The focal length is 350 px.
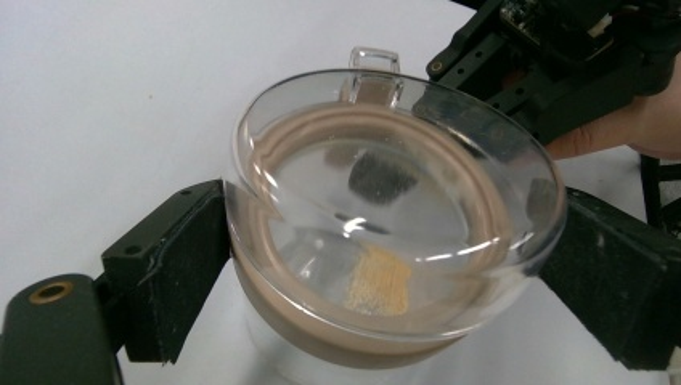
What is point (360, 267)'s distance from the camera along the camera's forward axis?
7.4cm

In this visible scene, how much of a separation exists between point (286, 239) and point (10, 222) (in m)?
0.174

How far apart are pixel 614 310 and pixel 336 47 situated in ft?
0.871

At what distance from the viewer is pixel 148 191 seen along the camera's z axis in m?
0.189

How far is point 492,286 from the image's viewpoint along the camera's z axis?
0.248 feet

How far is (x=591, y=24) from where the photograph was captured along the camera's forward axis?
113mm

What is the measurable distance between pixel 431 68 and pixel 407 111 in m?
0.070

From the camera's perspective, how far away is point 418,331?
7.0cm

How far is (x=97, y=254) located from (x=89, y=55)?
152 mm

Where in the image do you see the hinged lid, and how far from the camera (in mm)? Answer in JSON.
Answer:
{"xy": [394, 193], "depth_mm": 89}

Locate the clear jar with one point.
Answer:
(386, 265)

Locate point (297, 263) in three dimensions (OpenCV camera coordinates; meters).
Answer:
(-0.009, 0.015, 0.074)

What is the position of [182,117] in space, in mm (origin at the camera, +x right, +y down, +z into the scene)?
(-100, -48, 220)

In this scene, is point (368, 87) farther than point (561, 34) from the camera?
No

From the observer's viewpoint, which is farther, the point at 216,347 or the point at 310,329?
the point at 216,347

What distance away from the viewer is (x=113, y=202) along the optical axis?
0.182m

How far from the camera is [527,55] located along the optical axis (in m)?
0.144

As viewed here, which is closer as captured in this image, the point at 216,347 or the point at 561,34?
the point at 561,34

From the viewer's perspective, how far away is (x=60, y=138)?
0.197m
